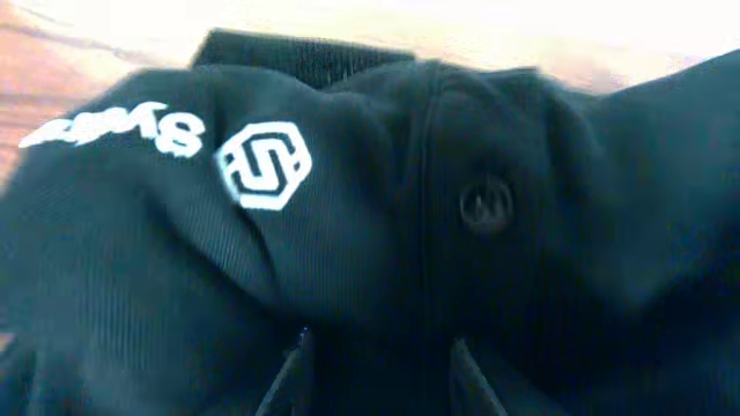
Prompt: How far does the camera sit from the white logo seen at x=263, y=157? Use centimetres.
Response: I'd say 9.7 centimetres.

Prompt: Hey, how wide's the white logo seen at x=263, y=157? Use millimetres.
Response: 22 millimetres

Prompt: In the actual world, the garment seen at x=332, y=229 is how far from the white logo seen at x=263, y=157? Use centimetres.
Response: Close to 2.6 centimetres.

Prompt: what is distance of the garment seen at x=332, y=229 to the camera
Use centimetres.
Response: 9.4 centimetres or so.

